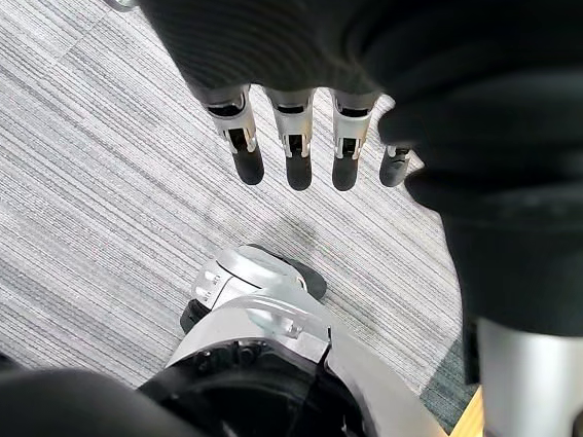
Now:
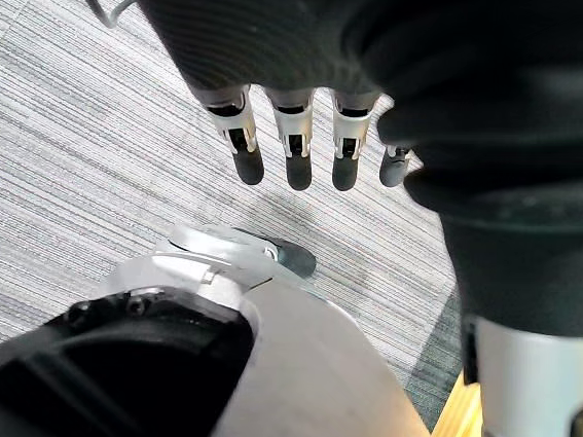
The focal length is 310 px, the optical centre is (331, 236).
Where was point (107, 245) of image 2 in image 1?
[133, 244]
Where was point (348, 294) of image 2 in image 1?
[354, 325]
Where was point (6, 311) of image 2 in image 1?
[27, 293]
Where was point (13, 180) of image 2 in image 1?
[60, 173]
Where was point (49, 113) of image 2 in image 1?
[104, 117]
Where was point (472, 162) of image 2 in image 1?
on the gripper
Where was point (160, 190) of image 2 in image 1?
[191, 200]
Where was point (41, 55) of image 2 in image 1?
[106, 65]
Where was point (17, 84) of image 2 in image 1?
[81, 88]
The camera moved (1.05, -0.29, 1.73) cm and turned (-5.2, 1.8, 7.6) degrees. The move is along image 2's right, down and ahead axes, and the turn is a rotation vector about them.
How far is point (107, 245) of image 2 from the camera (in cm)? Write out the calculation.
Same point in image 1: (133, 244)
Lens distortion: small
With the camera's turn undone = (133, 244) rotated by (5.2, -1.8, -7.6) degrees = (120, 243)
Disparity in x = 120 − 107 = 13 px
Pixels from centre = 120 − 331 = -211 px
Depth = (focal length × move right − pixels from centre × move ahead) / disparity = (310 × 1.05 − (-211) × 1.73) / 13 = (325.5 − (-365.03)) / 13 = 690.53 / 13 = 53.1 cm
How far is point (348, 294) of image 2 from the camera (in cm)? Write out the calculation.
Same point in image 1: (354, 325)
Lens distortion: small
With the camera's turn undone = (354, 325) rotated by (5.2, -1.8, -7.6) degrees = (353, 292)
Disparity in x = 353 − 348 = 5 px, too small to triangulate
Depth ≈ 63.6 cm
